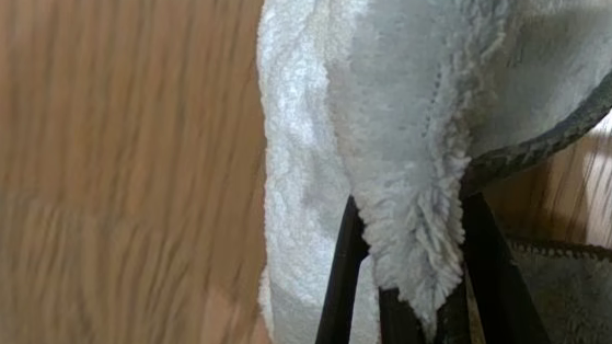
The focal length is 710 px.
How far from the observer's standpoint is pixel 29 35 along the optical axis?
0.294 metres

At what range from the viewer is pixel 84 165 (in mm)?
300

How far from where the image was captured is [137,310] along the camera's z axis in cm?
30.9

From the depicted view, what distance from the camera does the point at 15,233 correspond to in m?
0.315

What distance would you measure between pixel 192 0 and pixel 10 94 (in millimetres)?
90

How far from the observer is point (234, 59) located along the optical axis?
0.275 meters

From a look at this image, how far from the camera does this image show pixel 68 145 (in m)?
0.300

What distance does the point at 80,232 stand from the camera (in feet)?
1.009

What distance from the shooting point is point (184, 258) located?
0.979 ft

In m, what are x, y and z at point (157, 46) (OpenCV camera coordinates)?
(-0.058, -0.049, 0.282)

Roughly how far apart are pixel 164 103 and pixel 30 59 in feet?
0.196

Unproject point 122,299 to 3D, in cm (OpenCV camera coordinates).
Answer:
(-8.0, 5.5, 31.0)

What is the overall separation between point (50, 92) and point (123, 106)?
0.105ft

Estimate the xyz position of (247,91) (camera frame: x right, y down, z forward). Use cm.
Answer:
(-2.3, -3.1, 27.7)

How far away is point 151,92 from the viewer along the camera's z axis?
28.6cm
